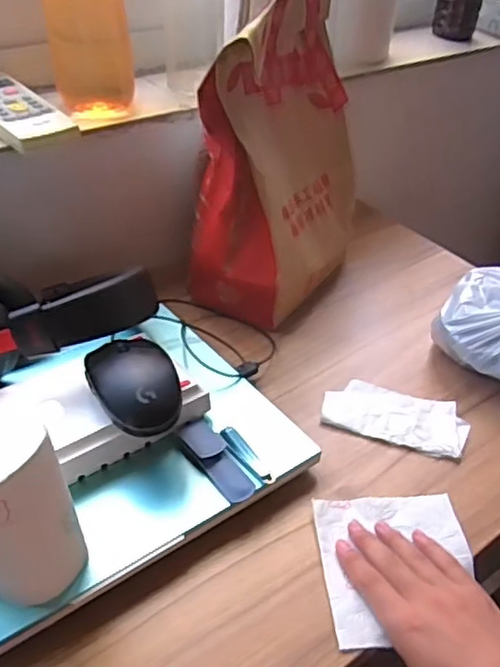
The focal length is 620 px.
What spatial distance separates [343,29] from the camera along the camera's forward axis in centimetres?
79.8

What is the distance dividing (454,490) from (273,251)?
0.282m

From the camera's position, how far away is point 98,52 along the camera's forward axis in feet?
2.061

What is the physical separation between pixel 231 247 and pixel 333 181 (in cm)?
16.0

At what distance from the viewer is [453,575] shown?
1.353ft

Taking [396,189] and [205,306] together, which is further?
[396,189]

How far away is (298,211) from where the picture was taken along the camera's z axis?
26.02 inches

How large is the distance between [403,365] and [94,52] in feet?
1.320

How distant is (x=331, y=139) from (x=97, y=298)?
1.081 ft

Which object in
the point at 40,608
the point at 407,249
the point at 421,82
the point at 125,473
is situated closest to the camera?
the point at 40,608

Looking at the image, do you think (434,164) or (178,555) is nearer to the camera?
(178,555)

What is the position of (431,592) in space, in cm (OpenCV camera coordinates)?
(12.6, 17.9, 39.5)

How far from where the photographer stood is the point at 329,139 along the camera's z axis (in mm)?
700

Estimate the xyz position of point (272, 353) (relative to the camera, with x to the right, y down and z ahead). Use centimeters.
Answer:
(2.4, 2.3, 63.2)

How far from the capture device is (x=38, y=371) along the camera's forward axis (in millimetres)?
572

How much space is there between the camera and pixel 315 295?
0.726m

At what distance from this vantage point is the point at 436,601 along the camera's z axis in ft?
1.273

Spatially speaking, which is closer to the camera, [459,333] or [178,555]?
[178,555]

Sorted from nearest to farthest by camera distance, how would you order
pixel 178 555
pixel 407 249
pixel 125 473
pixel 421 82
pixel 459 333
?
pixel 178 555 < pixel 125 473 < pixel 459 333 < pixel 407 249 < pixel 421 82

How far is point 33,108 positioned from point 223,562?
1.400 feet

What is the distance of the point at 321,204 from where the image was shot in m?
0.699

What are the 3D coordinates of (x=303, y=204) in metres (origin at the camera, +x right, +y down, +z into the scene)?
(0.058, -0.128, 0.672)

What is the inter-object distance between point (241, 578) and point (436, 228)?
91.6 cm
